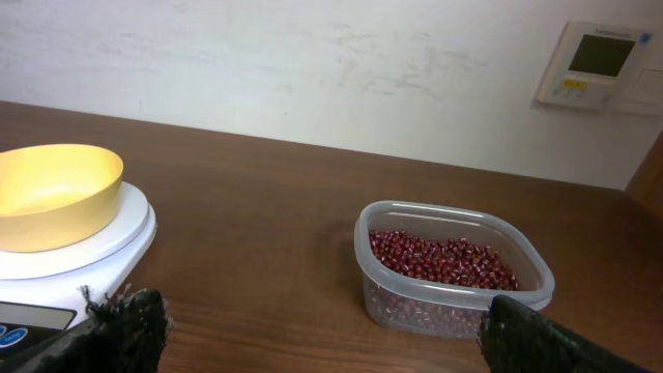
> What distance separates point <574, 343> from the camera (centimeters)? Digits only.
6.5
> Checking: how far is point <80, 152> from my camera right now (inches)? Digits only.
12.9
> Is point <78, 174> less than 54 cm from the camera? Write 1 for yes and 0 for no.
1
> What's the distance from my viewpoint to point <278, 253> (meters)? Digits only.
0.361
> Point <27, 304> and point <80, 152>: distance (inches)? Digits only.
5.8
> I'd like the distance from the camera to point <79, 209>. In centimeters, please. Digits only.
25.9
